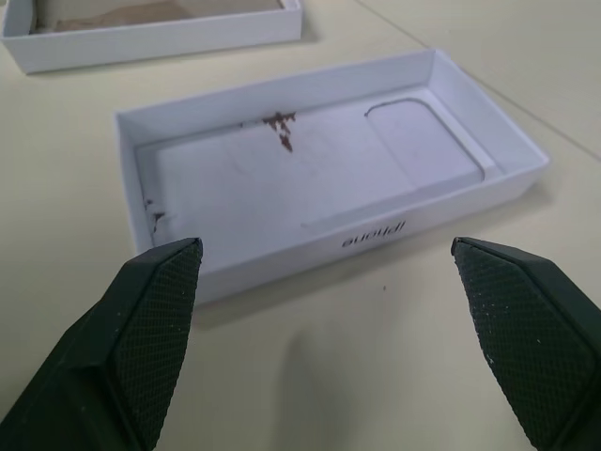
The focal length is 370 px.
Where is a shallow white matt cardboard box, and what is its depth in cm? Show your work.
Location: (297, 173)
Opposite edges: (130, 214), (519, 129)
Span in pixels = √((519 − 130)² + (214 − 129)²) = 398 px
Actual span ≈ 21.6 cm
Distance from the camera = focal length × actual span ÷ span in pixels = 370 × 21.6 ÷ 398 = 20.1 cm
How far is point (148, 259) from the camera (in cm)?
7.8
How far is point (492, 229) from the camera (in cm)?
19.7
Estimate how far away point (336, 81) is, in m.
0.239
